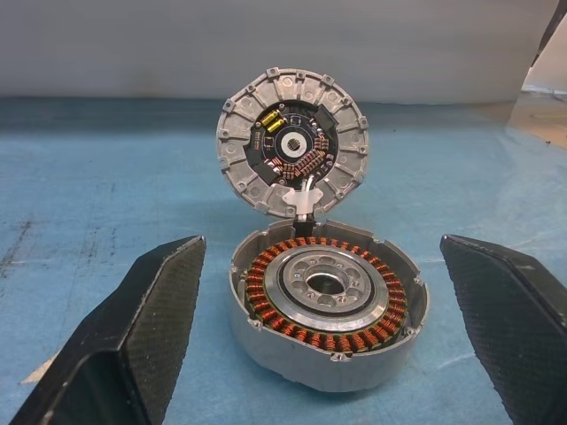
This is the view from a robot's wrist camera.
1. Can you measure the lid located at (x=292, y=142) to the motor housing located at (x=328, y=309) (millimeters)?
102 mm
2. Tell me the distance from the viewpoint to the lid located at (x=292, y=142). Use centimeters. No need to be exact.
21 cm
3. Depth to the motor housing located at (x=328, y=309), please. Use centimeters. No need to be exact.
15 cm
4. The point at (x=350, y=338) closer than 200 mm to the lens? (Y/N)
Y
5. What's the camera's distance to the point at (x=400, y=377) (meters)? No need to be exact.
0.17 m
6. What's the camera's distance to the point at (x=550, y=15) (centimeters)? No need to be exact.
64 cm
